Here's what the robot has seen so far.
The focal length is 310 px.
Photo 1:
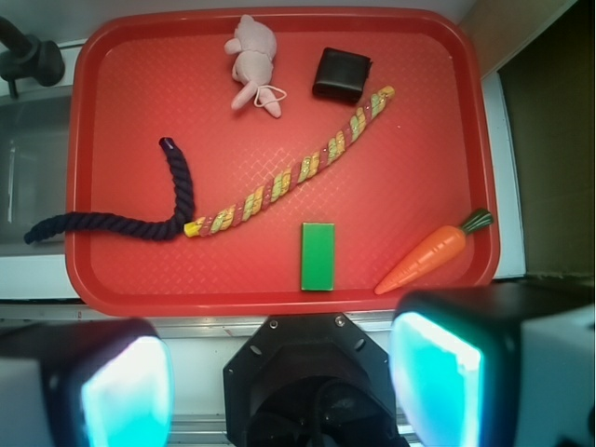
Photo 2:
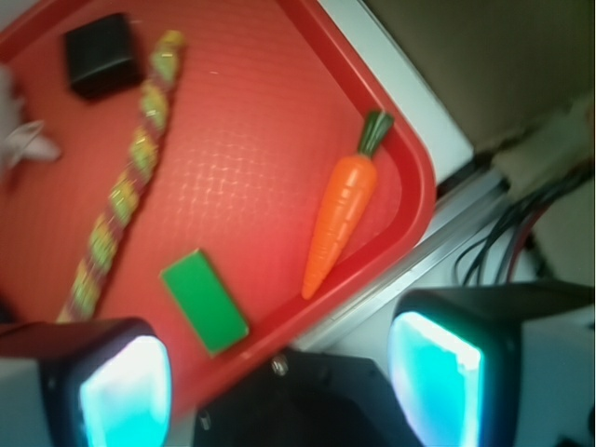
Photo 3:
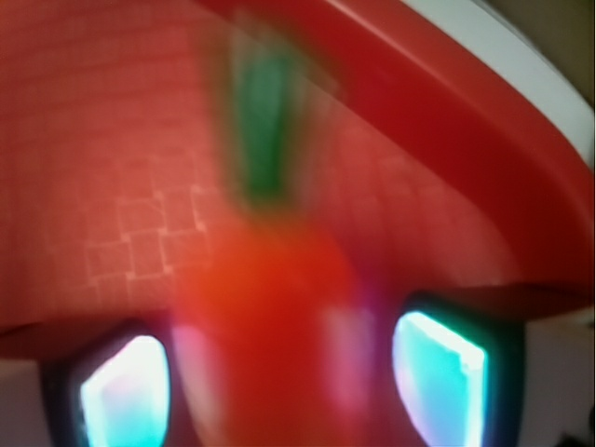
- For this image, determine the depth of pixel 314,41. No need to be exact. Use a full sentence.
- The distance between the lens and pixel 314,41 is 7 centimetres.
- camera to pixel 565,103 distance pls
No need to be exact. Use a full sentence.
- By my estimate, pixel 565,103 is 8 centimetres from the camera.
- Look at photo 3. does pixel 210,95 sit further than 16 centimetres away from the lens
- No.
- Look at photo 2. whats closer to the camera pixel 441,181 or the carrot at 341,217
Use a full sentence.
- Comparing pixel 441,181 and the carrot at 341,217, the smaller distance from the camera belongs to the carrot at 341,217.
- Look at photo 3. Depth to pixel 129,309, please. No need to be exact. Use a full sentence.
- The camera sees pixel 129,309 at a depth of 6 centimetres.
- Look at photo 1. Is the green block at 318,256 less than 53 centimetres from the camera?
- Yes.
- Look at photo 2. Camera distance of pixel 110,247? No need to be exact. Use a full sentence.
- Measured from the camera, pixel 110,247 is 19 centimetres away.
